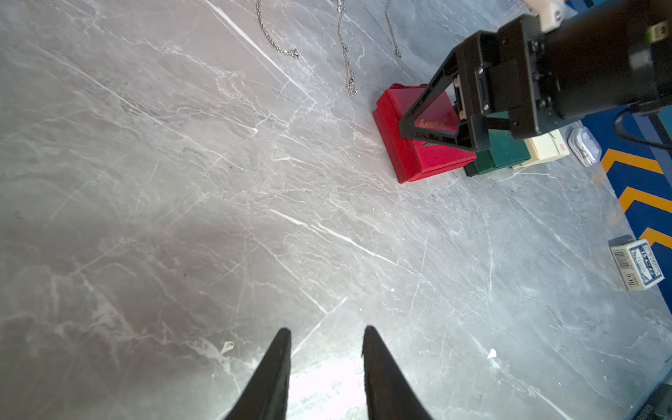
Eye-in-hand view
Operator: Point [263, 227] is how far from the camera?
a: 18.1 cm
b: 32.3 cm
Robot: a: 18.1 cm
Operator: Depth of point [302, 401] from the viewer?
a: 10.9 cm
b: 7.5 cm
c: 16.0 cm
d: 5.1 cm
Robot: c: 16.0 cm
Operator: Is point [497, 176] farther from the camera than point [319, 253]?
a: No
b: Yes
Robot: b: Yes
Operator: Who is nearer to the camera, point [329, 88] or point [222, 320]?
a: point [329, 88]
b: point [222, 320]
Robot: b: point [222, 320]
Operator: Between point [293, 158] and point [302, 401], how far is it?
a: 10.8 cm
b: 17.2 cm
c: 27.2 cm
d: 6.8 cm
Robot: b: 17.2 cm
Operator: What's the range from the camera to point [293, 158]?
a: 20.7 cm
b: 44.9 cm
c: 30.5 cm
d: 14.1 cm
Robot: a: 20.7 cm
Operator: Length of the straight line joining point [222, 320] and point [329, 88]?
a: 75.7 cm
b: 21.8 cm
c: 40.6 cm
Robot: b: 21.8 cm
